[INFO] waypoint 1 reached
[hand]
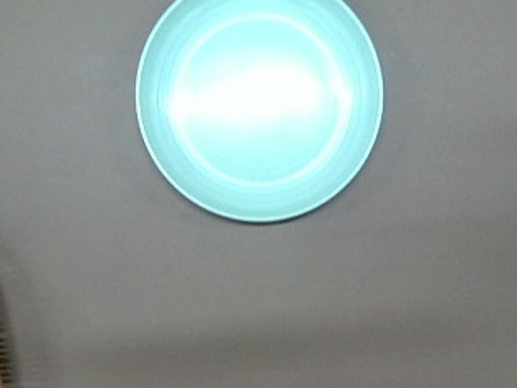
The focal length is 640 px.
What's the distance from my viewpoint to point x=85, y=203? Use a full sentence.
From the lens, point x=85, y=203 is about 54 cm away.
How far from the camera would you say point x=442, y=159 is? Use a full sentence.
The estimated depth of point x=442, y=159 from the camera is 54 cm.
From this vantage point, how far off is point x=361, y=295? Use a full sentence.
Seen from the camera, point x=361, y=295 lies at a depth of 54 cm.
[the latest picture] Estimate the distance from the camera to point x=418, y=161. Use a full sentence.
The distance between the lens and point x=418, y=161 is 54 cm.
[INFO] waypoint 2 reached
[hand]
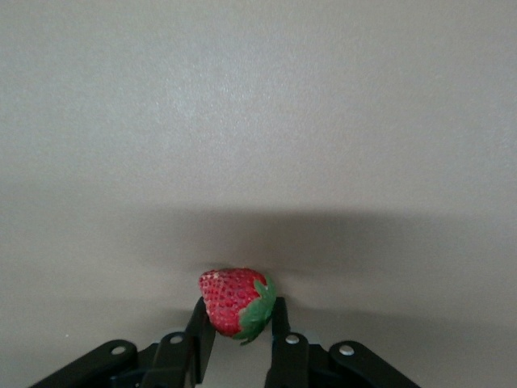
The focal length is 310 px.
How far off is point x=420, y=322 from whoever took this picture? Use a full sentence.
From the lens, point x=420, y=322 is about 16 cm away.
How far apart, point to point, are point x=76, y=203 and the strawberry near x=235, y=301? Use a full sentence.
The distance separating point x=76, y=203 and the strawberry near x=235, y=301 is roughly 9 cm.
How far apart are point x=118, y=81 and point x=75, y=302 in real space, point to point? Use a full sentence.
From point x=118, y=81 to point x=75, y=302 it is 11 cm.
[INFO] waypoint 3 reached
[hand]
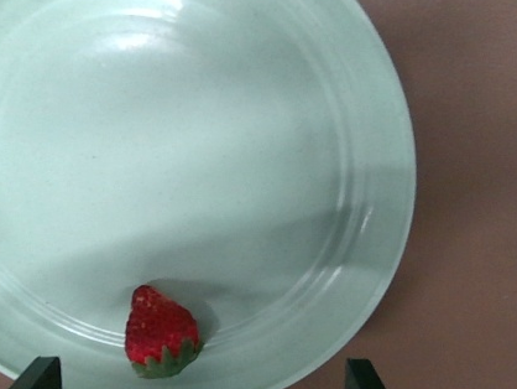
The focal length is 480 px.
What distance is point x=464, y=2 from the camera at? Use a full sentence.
The distance between the lens and point x=464, y=2 is 16 cm.
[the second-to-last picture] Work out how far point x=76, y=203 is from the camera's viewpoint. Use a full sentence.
The estimated depth of point x=76, y=203 from the camera is 15 cm.
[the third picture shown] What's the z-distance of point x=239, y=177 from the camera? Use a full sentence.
The distance from the camera to point x=239, y=177 is 18 cm.
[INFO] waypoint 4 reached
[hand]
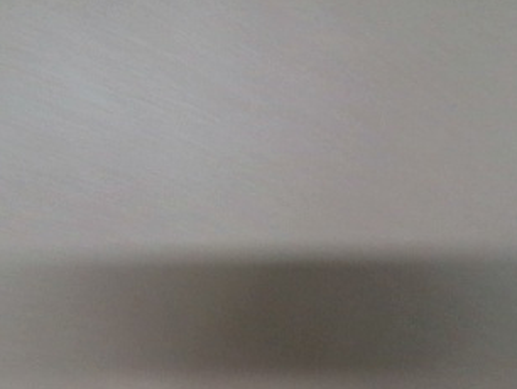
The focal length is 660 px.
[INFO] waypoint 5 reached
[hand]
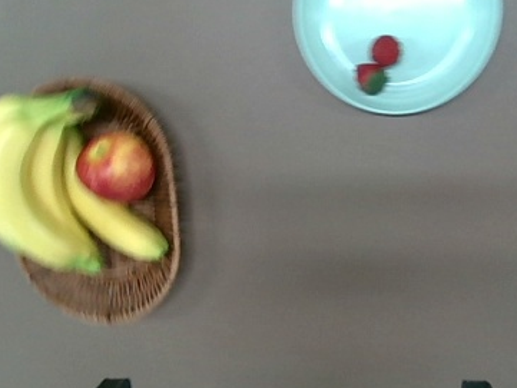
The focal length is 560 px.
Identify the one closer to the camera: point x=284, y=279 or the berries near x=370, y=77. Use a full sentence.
Out of point x=284, y=279 and the berries near x=370, y=77, closest to the camera is the berries near x=370, y=77.
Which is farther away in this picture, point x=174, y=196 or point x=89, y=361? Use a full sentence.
As for point x=174, y=196 and point x=89, y=361, the farther away is point x=89, y=361.
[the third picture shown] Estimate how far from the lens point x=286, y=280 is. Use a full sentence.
Point x=286, y=280 lies at roughly 20 cm from the camera.
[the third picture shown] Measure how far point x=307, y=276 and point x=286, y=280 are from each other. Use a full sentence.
The segment joining point x=307, y=276 and point x=286, y=280 has a length of 1 cm.
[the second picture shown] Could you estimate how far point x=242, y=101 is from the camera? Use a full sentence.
The image puts point x=242, y=101 at a depth of 15 cm.
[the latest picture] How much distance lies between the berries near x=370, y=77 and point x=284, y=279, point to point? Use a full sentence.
The estimated distance from point x=284, y=279 to the berries near x=370, y=77 is 25 cm.
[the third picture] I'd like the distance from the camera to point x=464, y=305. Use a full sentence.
The depth at point x=464, y=305 is 21 cm.
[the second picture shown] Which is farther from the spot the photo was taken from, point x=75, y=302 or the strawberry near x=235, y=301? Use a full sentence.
Comparing the strawberry near x=235, y=301 and point x=75, y=302, the more distant object is point x=75, y=302.
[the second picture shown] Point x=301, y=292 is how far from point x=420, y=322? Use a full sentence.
A straight line from point x=420, y=322 to point x=301, y=292 would be 6 cm long.
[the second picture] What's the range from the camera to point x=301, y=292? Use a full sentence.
Point x=301, y=292 lies at roughly 16 cm from the camera.
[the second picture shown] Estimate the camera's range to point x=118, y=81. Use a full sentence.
The estimated depth of point x=118, y=81 from the camera is 15 cm.
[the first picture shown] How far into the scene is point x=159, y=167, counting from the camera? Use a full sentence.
Measured from the camera, point x=159, y=167 is 51 cm away.
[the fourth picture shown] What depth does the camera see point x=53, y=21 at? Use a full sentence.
Relative to the camera, point x=53, y=21 sits at a depth of 16 cm.
